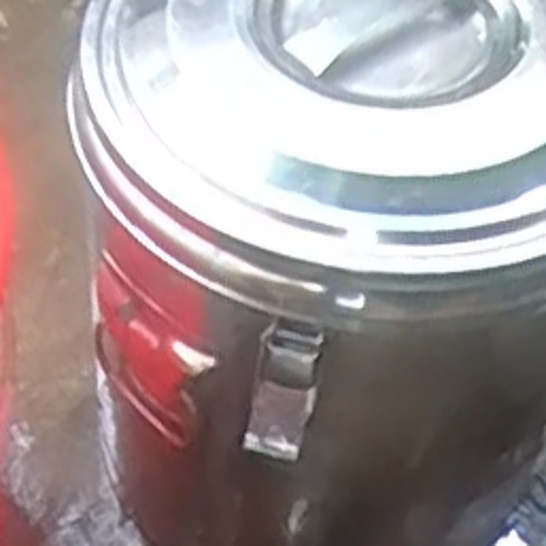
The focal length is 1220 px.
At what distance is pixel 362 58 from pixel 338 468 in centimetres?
29.4

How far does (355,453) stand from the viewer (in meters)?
0.805

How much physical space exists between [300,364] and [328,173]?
0.097 meters

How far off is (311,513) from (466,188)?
31.3 centimetres

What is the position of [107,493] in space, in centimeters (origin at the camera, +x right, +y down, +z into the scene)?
(-12.1, 16.1, 88.3)

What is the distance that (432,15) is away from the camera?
67.7 cm

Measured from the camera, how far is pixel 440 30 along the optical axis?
0.674m

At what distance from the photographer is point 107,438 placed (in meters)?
0.903

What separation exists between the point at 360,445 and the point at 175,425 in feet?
0.456

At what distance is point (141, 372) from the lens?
2.280 feet

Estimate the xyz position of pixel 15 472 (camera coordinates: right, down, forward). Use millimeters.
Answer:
(-193, 150, 905)

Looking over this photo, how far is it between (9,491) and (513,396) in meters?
0.370

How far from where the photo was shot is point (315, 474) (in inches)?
32.48

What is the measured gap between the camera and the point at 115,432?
0.890 meters

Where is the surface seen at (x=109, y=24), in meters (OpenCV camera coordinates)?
(-0.089, -0.134, 0.663)

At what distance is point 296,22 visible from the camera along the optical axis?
2.154ft

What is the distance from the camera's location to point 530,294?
61.4 centimetres

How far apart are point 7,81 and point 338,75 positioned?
59.9 centimetres
